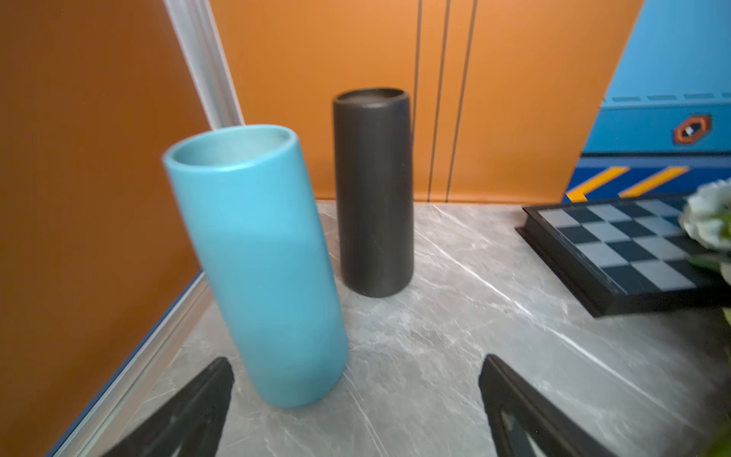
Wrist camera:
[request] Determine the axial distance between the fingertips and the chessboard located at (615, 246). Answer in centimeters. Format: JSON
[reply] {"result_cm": 20.0}
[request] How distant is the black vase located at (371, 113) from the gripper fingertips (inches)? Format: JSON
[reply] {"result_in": 6.9}
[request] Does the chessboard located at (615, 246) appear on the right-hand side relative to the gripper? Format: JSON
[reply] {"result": true}
